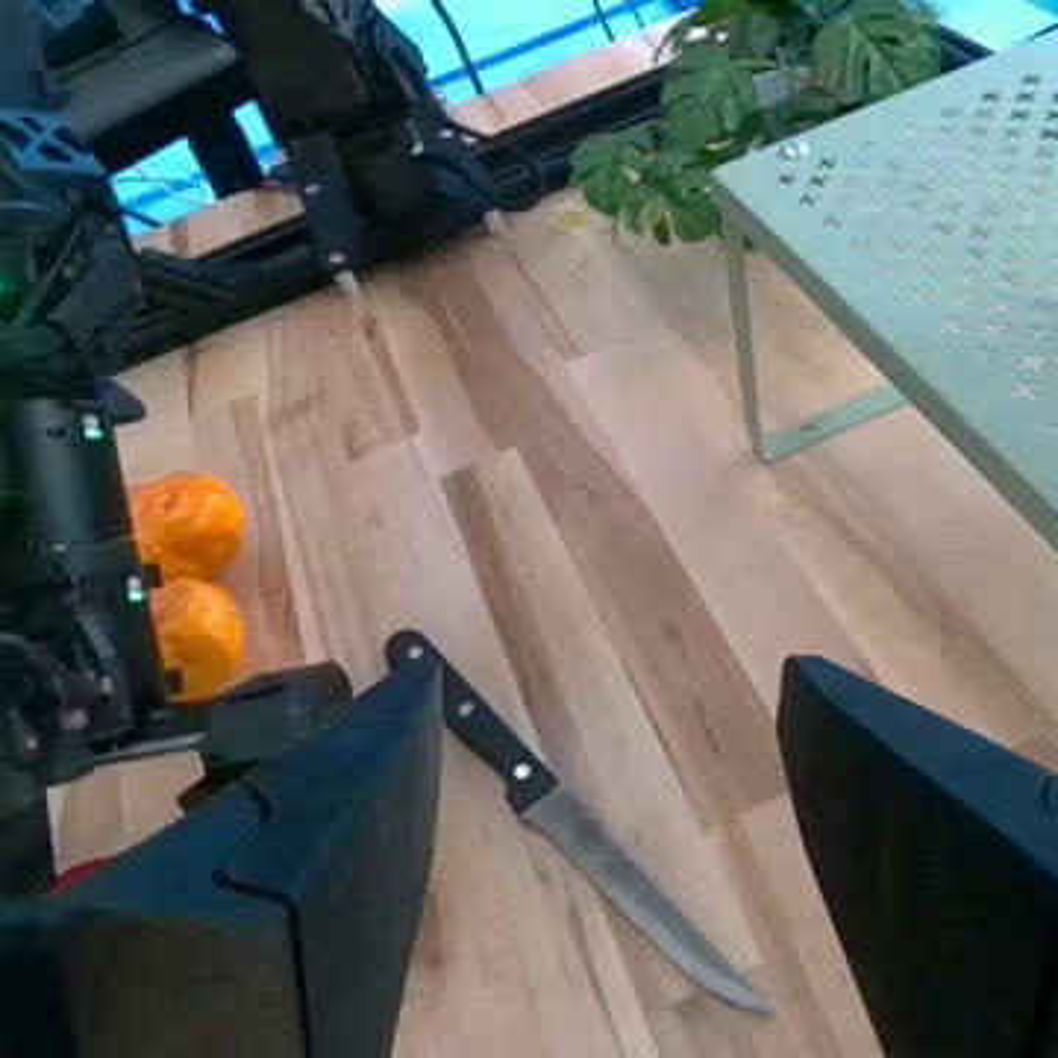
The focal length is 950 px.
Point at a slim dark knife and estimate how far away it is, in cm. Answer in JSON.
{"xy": [562, 824], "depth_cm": 35.6}
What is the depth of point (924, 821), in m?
0.074
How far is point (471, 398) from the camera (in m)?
0.537
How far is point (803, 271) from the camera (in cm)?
30.3
